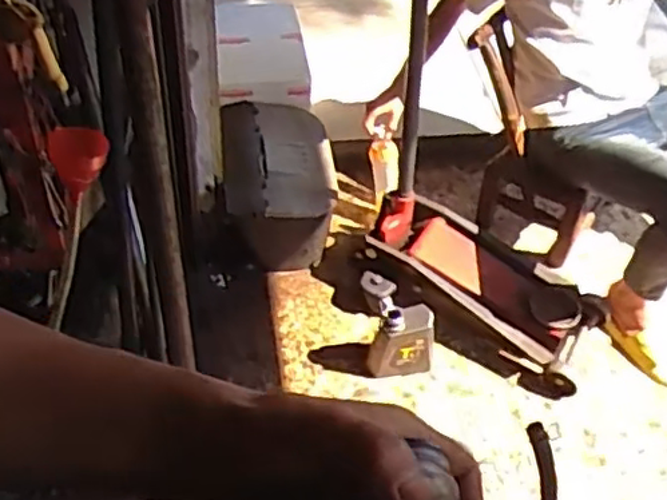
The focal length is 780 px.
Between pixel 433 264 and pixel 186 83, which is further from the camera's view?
pixel 433 264

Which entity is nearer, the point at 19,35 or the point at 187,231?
the point at 19,35

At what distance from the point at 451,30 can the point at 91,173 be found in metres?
1.05

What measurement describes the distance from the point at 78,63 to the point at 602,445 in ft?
3.96

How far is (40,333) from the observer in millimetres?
398

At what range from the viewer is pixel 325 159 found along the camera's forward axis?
1.76 meters

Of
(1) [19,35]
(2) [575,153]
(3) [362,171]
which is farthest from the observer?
(3) [362,171]

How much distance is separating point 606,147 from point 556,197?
18.8 centimetres

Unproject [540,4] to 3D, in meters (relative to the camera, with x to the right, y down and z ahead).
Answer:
(0.417, -0.493, 1.572)

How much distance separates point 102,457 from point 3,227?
100.0 cm

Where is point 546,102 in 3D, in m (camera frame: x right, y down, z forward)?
(0.449, -0.312, 1.651)

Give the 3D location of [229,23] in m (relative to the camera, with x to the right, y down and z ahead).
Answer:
(-0.252, -0.549, 1.887)

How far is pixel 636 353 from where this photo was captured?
5.441 ft

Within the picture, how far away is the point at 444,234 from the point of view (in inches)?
66.65

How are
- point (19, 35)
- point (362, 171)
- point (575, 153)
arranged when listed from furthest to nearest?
1. point (362, 171)
2. point (575, 153)
3. point (19, 35)

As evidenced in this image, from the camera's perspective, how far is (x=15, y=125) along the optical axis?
1032mm

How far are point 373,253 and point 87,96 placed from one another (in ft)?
2.15

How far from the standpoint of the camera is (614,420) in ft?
5.17

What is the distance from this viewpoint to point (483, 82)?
6.429 feet

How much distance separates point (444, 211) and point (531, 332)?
0.32 metres

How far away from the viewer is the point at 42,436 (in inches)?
14.40

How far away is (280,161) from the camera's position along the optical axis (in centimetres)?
171.5
